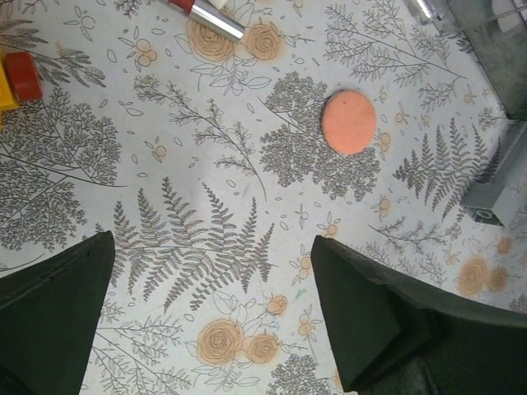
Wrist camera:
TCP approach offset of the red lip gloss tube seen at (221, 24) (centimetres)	16.9
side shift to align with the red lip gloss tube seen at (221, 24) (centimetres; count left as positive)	-0.5
